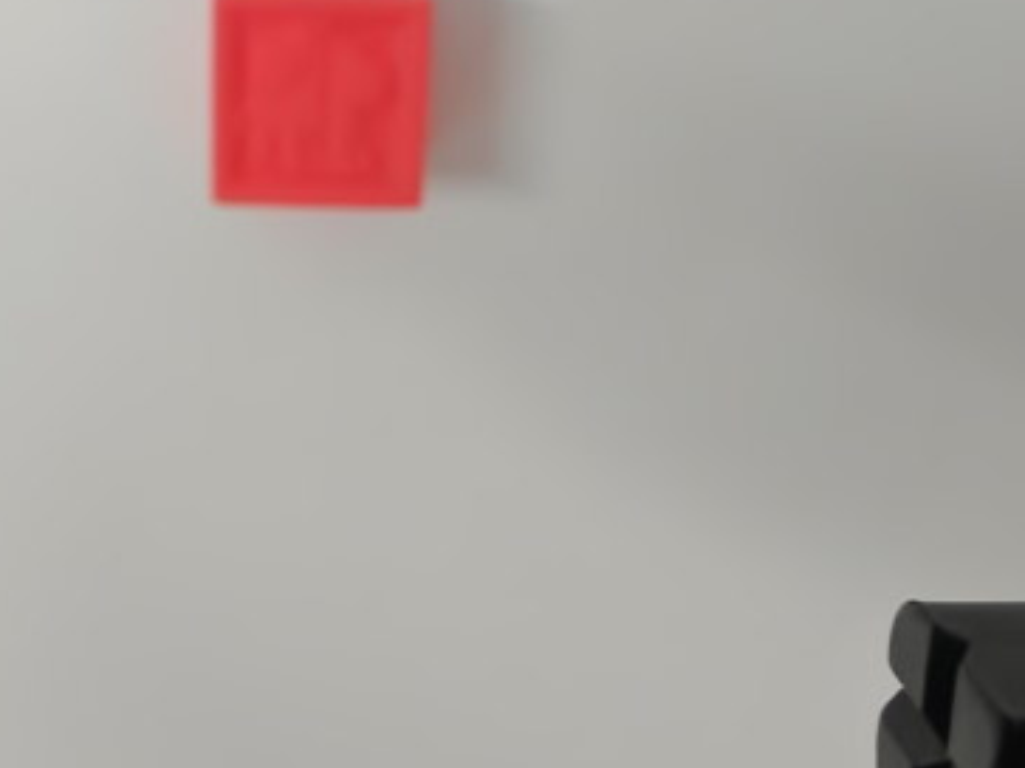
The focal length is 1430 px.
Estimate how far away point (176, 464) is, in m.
0.436
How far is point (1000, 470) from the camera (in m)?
0.437
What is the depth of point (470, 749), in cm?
46.4
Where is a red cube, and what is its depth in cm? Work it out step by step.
Location: (320, 55)
Edges: (216, 88), (427, 88)
Size in the image = 427 - 216 = 211 px
Physical size: about 5.3 cm
Distance from the camera = focal length * physical size / size in the image = 1430 * 5.3 / 211 = 35.9 cm
